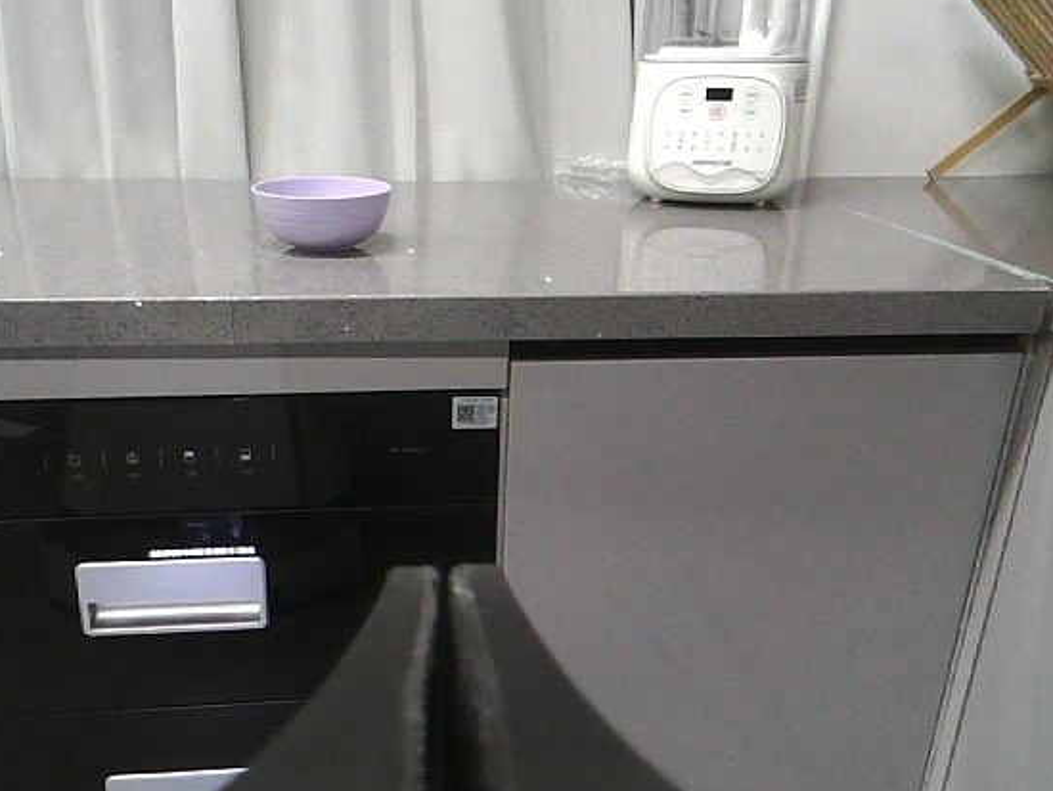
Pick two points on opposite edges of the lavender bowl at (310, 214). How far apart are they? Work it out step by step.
Physical span ≈ 11.3 cm
Edge pixels: (261, 214), (383, 214)
Span in pixels = 383 − 261 = 122 px
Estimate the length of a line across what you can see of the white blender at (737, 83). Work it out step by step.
Physical span ≈ 19.1 cm
Edge pixels: (638, 76), (806, 89)
Span in pixels = √((806 − 638)² + (89 − 76)²) = 169 px
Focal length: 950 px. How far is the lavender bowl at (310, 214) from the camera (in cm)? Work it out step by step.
Distance = focal length × physical span / span in pixels = 950 × 11.3 / 122 = 88.0 cm
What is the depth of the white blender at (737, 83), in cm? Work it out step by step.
Distance = focal length × physical span / span in pixels = 950 × 19.1 / 169 = 107.4 cm
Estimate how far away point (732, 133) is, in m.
1.10
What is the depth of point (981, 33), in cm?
135.2
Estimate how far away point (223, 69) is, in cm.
129.0
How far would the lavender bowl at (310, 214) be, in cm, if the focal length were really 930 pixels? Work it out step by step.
Distance = focal length × physical span / span in pixels = 930 × 11.3 / 122 = 86.1 cm
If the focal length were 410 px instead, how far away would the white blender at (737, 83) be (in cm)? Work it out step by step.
Distance = focal length × physical span / span in pixels = 410 × 19.1 / 169 = 46.3 cm
